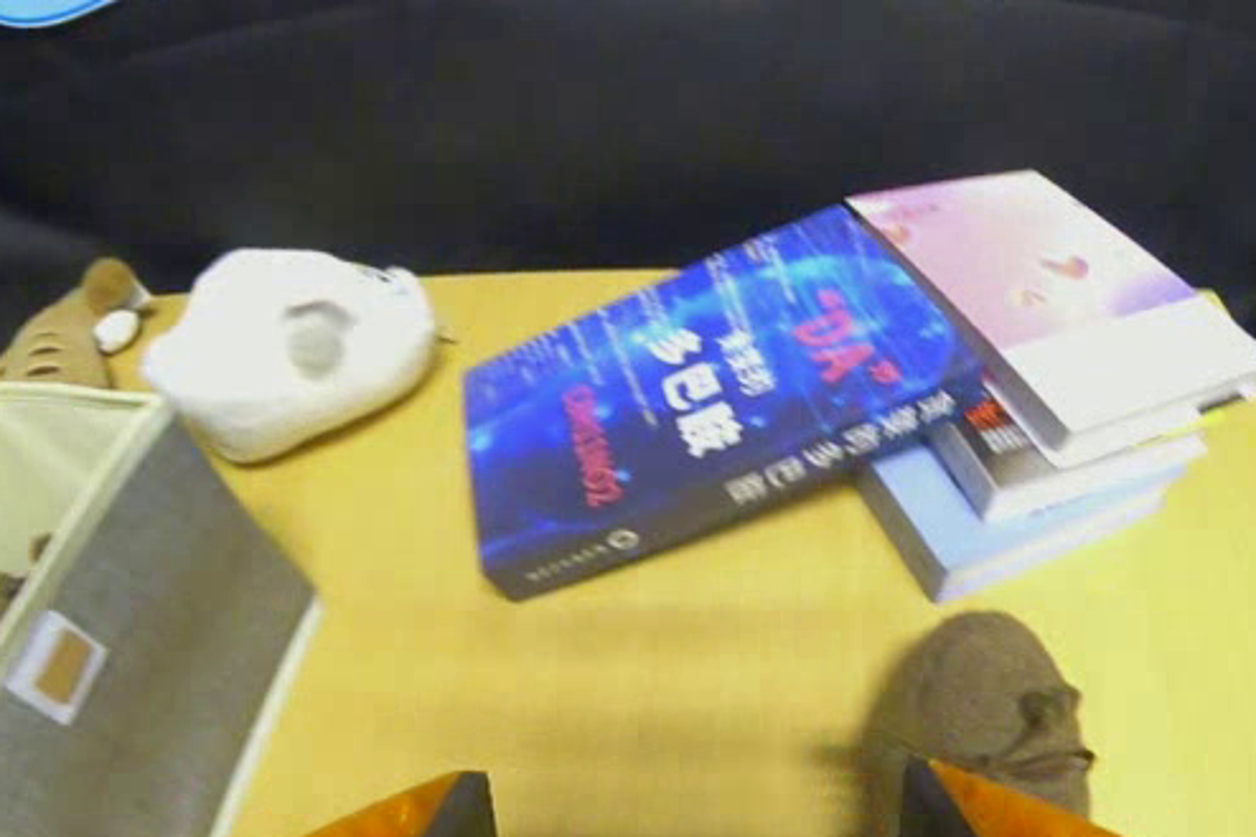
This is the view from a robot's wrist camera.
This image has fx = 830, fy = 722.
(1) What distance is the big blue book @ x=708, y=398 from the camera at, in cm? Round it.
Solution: Somewhere near 42 centimetres.
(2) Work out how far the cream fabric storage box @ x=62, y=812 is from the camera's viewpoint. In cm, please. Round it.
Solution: Approximately 23 centimetres.
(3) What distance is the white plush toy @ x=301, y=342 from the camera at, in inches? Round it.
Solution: It's 17 inches away.
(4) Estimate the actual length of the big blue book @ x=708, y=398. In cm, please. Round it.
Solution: Around 27 centimetres long.
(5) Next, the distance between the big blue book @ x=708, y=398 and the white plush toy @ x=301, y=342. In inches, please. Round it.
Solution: My estimate is 9 inches.
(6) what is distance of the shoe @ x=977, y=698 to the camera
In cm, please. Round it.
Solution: I'd say 29 centimetres.
